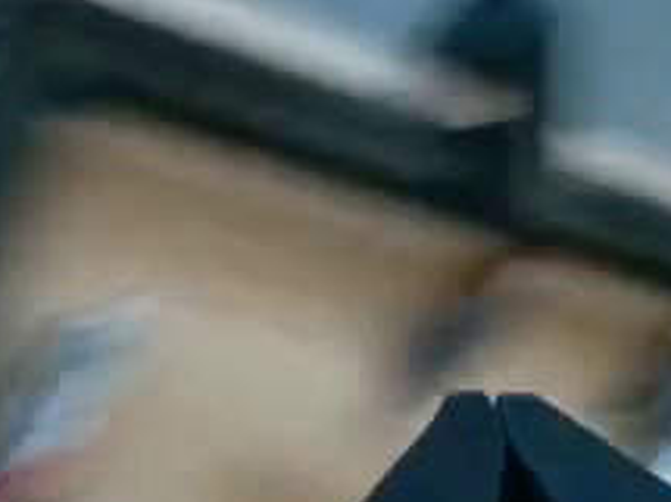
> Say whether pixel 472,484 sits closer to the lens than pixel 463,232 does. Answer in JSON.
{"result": true}
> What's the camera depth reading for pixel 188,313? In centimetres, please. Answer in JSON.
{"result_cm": 22.9}
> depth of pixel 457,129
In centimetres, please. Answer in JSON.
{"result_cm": 25.5}
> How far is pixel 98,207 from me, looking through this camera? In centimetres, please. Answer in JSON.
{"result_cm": 23.1}
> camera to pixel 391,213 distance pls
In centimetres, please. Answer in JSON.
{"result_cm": 25.9}
